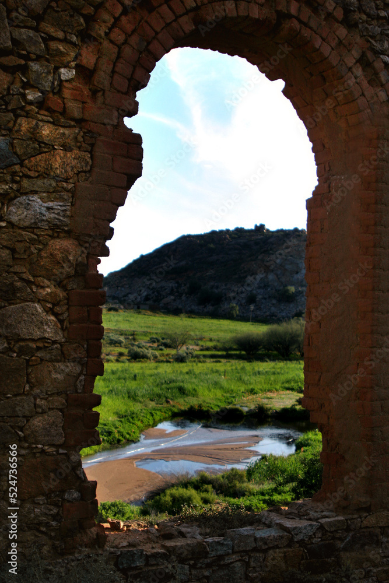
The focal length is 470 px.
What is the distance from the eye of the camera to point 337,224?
16.3 ft

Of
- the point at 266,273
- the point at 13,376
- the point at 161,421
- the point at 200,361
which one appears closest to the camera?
the point at 13,376

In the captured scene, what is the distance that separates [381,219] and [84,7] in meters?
3.29

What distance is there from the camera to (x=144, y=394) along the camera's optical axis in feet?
56.6

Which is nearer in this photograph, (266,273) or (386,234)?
(386,234)

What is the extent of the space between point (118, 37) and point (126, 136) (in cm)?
79

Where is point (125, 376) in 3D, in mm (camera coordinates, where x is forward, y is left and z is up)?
(20281, 2977, -3665)

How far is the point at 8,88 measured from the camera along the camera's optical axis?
345 centimetres

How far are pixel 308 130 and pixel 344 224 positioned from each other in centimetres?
118

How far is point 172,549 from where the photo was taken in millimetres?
3756

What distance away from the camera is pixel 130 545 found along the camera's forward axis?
374 centimetres

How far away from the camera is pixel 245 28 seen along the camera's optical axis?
4.64 meters

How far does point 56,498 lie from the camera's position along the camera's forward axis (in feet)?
11.3

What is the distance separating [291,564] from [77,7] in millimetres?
4977

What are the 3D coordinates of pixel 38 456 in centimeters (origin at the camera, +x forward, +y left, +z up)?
(344, 113, -120)

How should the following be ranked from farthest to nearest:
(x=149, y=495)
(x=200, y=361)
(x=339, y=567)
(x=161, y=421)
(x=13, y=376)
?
1. (x=200, y=361)
2. (x=161, y=421)
3. (x=149, y=495)
4. (x=339, y=567)
5. (x=13, y=376)

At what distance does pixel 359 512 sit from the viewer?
4590 millimetres

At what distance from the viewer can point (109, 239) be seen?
3.77m

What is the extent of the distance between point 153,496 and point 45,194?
7437 mm

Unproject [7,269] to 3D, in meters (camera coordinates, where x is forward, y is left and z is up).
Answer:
(3.44, 1.36, 0.16)

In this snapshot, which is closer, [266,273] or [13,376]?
[13,376]

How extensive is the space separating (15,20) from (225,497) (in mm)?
8108

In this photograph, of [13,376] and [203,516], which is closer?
[13,376]
